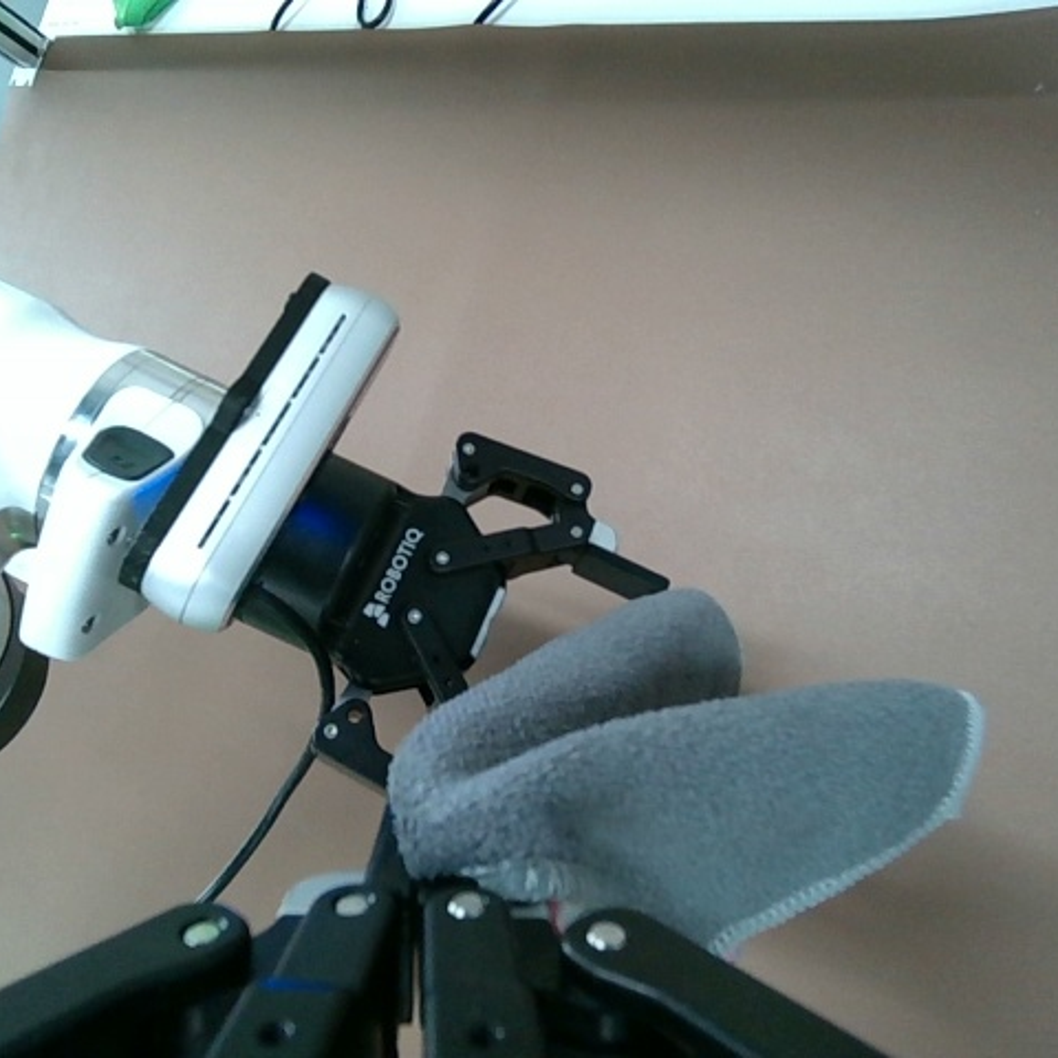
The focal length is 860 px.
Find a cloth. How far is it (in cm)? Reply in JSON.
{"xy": [708, 761], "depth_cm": 15.8}
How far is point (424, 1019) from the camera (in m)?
0.090
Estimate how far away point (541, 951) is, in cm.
11.4
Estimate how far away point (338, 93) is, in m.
0.793
